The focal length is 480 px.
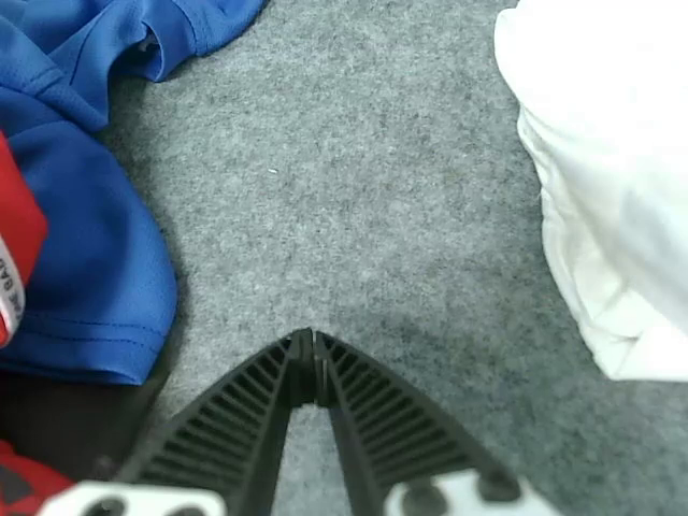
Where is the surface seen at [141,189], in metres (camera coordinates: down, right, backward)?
(-0.027, -0.080, -0.193)

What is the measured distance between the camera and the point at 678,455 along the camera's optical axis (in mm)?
140

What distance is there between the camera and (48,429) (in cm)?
15.4

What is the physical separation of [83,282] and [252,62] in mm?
115

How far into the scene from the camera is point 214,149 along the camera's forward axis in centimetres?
19.6

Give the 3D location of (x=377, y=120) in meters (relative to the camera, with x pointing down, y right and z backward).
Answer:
(-0.055, 0.014, -0.193)

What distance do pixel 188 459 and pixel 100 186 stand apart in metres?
0.125

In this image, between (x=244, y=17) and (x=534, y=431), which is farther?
(x=244, y=17)

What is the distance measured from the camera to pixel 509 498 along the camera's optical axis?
70 mm

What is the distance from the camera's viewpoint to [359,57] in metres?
0.206

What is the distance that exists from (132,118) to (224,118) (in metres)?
0.040

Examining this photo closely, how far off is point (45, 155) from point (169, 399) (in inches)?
3.55

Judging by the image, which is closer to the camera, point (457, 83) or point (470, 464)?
point (470, 464)

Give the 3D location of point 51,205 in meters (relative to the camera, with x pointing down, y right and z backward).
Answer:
(-0.017, -0.096, -0.160)

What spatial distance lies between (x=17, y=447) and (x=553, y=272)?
181 mm

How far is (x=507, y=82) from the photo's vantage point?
18.8 cm

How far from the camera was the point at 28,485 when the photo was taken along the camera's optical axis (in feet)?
0.383

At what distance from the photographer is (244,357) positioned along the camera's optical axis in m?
0.163

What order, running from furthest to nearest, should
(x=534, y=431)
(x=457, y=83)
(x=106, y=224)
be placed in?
1. (x=457, y=83)
2. (x=106, y=224)
3. (x=534, y=431)

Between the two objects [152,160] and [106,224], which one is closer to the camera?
[106,224]

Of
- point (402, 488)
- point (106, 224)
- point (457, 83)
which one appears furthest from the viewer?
point (457, 83)

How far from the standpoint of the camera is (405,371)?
0.158m

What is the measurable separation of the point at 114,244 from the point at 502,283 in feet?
0.439
